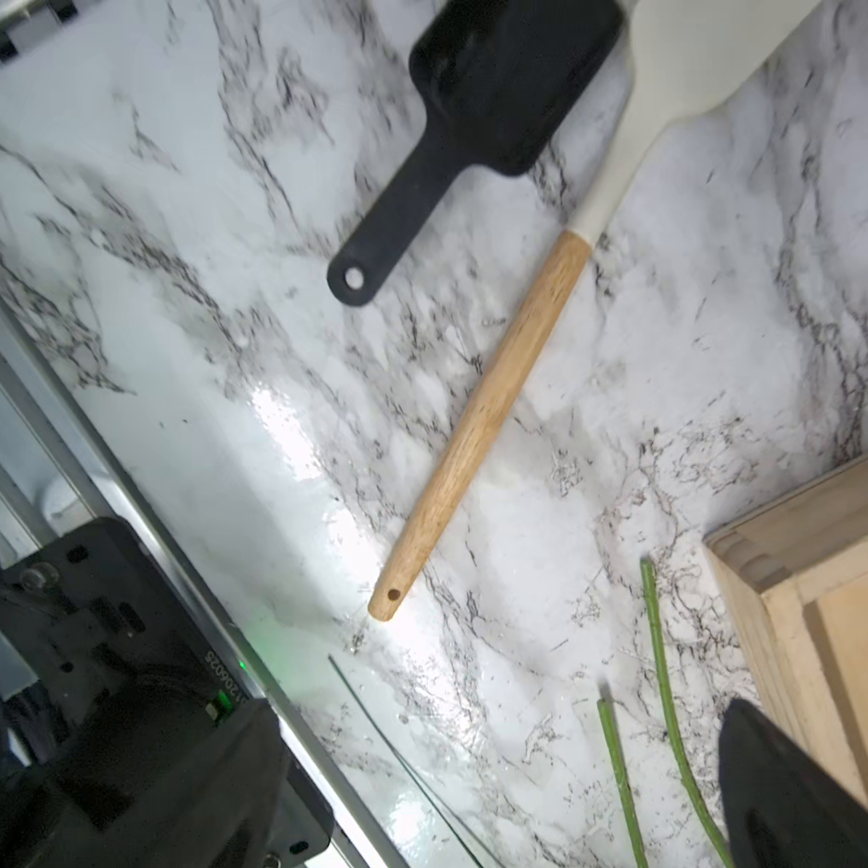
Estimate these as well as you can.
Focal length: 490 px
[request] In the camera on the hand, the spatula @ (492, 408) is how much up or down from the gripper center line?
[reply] 0.9 cm up
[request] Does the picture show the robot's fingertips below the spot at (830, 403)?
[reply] yes
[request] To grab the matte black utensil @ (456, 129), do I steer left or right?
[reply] left
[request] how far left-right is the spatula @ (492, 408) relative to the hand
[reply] 0.2 cm right
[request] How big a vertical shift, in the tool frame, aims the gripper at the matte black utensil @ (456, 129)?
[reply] 10.4 cm up
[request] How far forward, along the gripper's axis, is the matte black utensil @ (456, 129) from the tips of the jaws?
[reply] around 13.8 cm
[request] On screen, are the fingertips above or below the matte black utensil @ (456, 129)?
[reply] below
